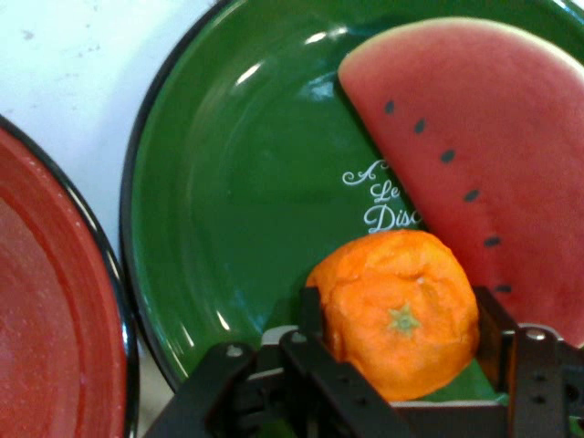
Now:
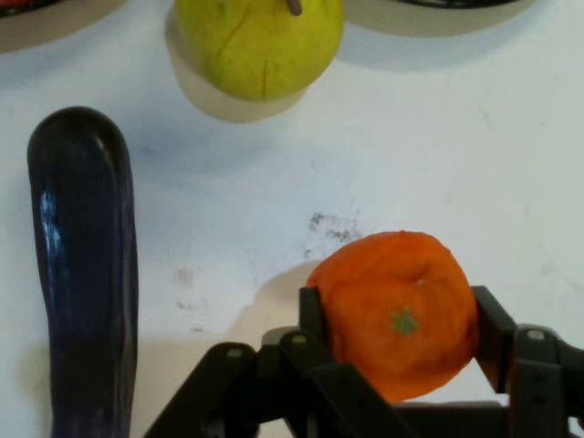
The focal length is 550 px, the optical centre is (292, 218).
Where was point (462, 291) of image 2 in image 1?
moved
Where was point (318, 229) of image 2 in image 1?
out of view
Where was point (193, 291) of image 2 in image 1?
out of view
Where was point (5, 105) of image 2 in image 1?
out of view
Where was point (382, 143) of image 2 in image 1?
out of view
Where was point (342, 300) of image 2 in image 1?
moved
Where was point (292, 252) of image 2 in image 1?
out of view
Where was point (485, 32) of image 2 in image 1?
out of view
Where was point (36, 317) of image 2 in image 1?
out of view
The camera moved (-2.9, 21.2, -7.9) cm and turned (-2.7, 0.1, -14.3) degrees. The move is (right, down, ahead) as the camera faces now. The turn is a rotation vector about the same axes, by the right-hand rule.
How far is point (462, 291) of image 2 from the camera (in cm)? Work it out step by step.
Match in image 1: it moved, so can't triangulate
Depth ≈ 16.3 cm
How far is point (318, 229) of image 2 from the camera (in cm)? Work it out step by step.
Match in image 1: out of view, so can't triangulate
Depth ≈ 28.0 cm
